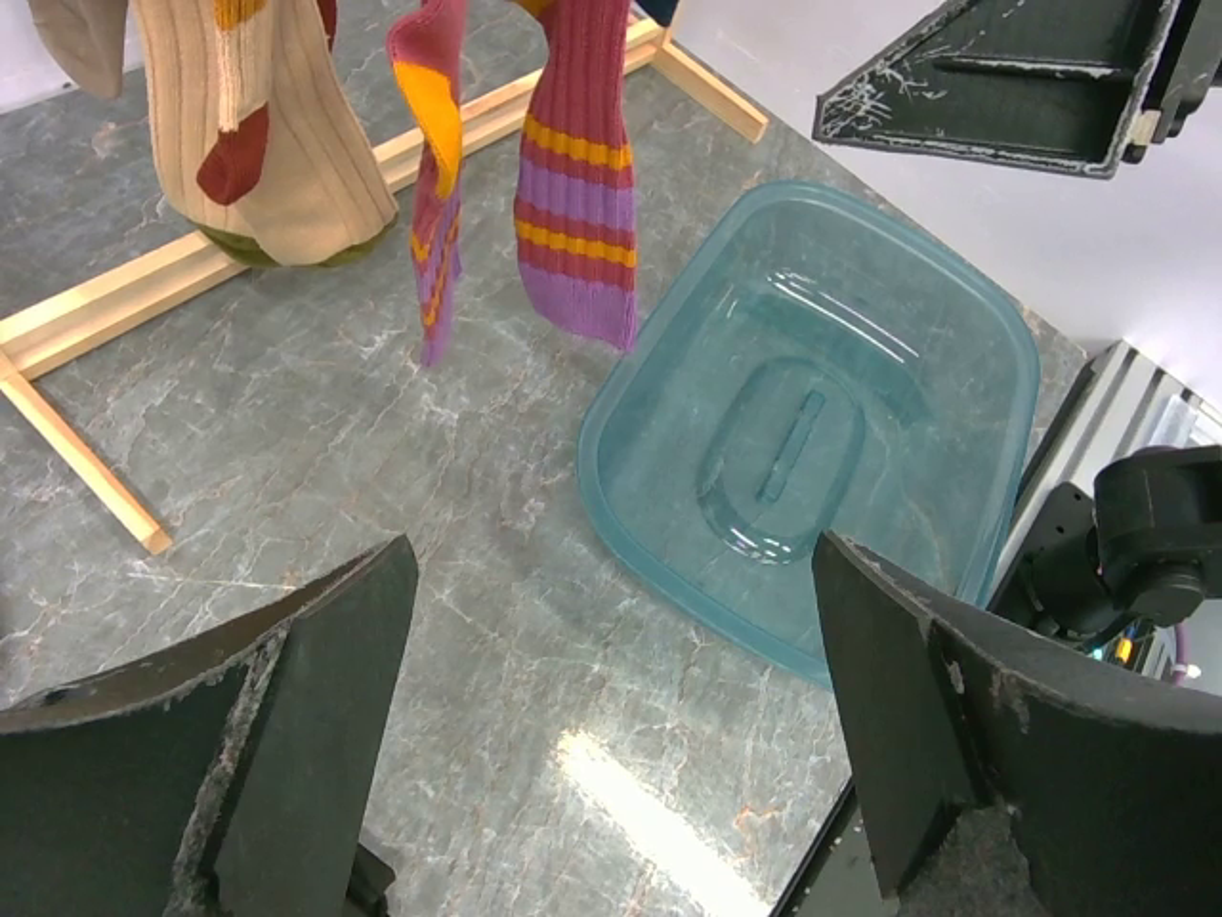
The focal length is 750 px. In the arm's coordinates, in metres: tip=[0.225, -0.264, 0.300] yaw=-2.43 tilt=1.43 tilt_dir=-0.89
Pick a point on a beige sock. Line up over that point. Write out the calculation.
Beige sock: at (319, 201)
Going straight down, the gripper lands at: (496, 777)
Gap right in the picture ≈ -0.119 m
Gap up in the picture ≈ 0.241 m
Picture right, in the arm's axes = (cos(yaw), sin(yaw)) = (cos(-2.43), sin(-2.43)) = (-0.757, -0.653)
Picture up, in the arm's axes = (-sin(yaw), cos(yaw)) = (0.653, -0.757)
Move = gap right × picture right + gap up × picture up = -0.119 × (-0.757, -0.653) + 0.241 × (0.653, -0.757) = (0.247, -0.105) m
Target = tip + move = (0.225, -0.264) + (0.247, -0.105) = (0.472, -0.369) m
Distance to move = √(0.247² + (-0.105)²) = 0.268 m
Lined up before moving (within 0.02 m)? 0.268 ≥ 0.02, so no
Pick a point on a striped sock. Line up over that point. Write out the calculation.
Striped sock: at (426, 39)
Going straight down, the gripper lands at: (496, 777)
Gap right in the picture ≈ -0.061 m
Gap up in the picture ≈ 0.188 m
Picture right, in the arm's axes = (cos(yaw), sin(yaw)) = (cos(-2.43), sin(-2.43)) = (-0.757, -0.653)
Picture up, in the arm's axes = (-sin(yaw), cos(yaw)) = (0.653, -0.757)
Move = gap right × picture right + gap up × picture up = -0.061 × (-0.757, -0.653) + 0.188 × (0.653, -0.757) = (0.169, -0.102) m
Target = tip + move = (0.225, -0.264) + (0.169, -0.102) = (0.394, -0.366) m
Distance to move = √(0.169² + (-0.102)²) = 0.197 m
Lined up before moving (within 0.02 m)? 0.197 ≥ 0.02, so no
